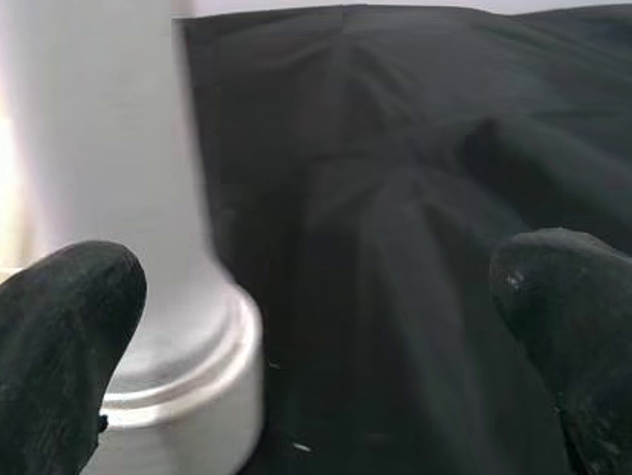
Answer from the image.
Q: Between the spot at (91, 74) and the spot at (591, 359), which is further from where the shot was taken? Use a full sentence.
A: Comparing the spot at (91, 74) and the spot at (591, 359), the more distant object is the spot at (91, 74).
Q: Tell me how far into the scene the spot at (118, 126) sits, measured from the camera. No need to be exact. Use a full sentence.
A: The spot at (118, 126) sits 5 inches from the camera.
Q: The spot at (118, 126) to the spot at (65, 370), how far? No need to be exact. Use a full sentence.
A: Taking depth into account, the spot at (118, 126) and the spot at (65, 370) are 3 inches apart.
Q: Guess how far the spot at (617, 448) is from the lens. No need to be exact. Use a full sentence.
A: The camera sees the spot at (617, 448) at a depth of 3 inches.
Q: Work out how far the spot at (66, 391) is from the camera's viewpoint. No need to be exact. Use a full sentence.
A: The distance between the camera and the spot at (66, 391) comes out to 3 inches.
